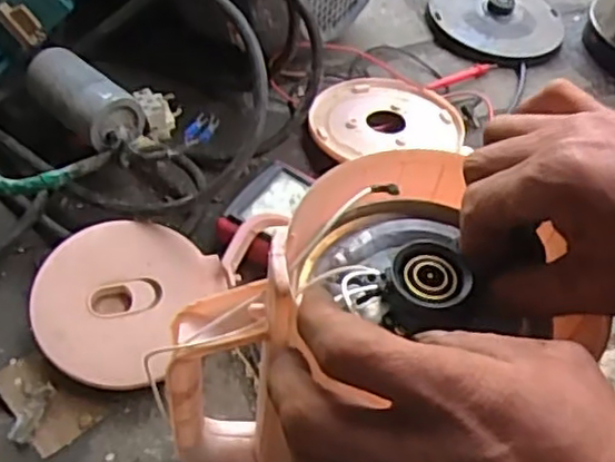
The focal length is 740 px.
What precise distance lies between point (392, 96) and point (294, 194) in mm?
192

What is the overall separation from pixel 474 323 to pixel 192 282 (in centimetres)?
26.4

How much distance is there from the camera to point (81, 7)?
68.0 centimetres

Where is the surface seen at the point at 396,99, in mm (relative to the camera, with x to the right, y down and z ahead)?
(87, -128, 726)

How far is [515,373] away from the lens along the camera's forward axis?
0.256 m

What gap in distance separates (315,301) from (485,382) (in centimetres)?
6.8

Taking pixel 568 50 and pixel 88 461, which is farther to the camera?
pixel 568 50

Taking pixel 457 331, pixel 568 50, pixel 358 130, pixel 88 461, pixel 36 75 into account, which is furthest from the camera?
pixel 568 50

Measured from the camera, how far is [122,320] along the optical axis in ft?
1.697

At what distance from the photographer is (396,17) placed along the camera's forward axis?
84.3 cm

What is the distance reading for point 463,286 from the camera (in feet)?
1.084

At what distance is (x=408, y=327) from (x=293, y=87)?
454 millimetres

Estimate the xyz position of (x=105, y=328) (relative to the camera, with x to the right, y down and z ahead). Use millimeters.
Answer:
(-140, 68, 511)

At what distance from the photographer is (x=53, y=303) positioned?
0.515 meters

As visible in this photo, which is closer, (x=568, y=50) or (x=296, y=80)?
(x=296, y=80)

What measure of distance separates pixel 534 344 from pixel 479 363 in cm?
4.1

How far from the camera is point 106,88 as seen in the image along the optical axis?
0.580m

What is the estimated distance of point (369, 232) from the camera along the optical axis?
1.212 feet

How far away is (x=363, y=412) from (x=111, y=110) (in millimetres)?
389

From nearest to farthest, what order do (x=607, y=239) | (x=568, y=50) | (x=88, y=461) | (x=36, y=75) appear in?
(x=607, y=239) < (x=88, y=461) < (x=36, y=75) < (x=568, y=50)

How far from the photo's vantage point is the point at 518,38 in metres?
0.819

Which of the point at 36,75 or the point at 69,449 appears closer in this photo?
the point at 69,449

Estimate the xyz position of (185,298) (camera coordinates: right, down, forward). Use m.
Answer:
(-0.088, 0.049, 0.530)
